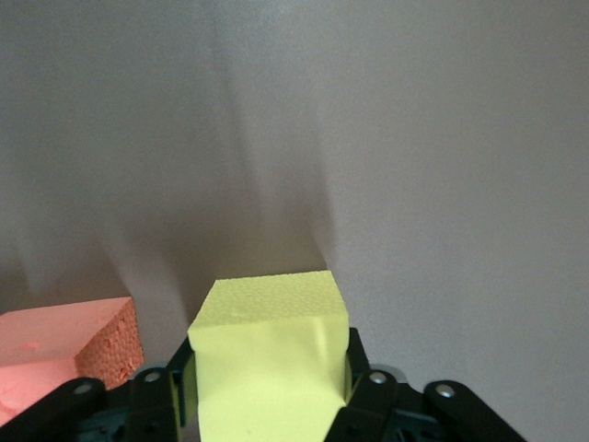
distance camera to the spot at x=293, y=411: 14 centimetres
the spot at x=180, y=363 distance to camera: 13 centimetres
distance the spot at x=180, y=363 to the spot at x=375, y=192: 12 centimetres
depth of the spot at x=91, y=253: 18 centimetres
camera depth of the spot at x=375, y=192: 19 centimetres
spatial distance the spot at x=91, y=253 to the spot at x=266, y=249: 9 centimetres
depth at the spot at x=201, y=80: 17 centimetres
camera depth of the spot at x=266, y=249: 19 centimetres
